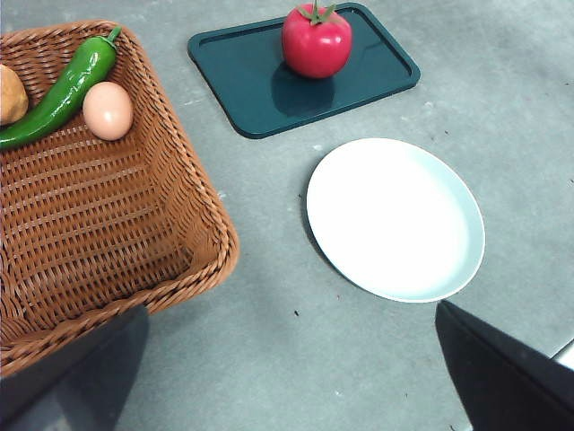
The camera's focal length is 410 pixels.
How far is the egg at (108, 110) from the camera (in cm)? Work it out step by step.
Actual span ≈ 5.4 cm
Edges: (108, 82), (108, 140)
Span in pixels = 140 − 82 = 58 px
Depth = focal length × actual span / span in pixels = 410 × 5.4 / 58 = 38.2 cm
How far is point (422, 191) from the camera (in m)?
0.450
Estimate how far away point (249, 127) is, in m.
0.443
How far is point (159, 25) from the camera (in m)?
0.504
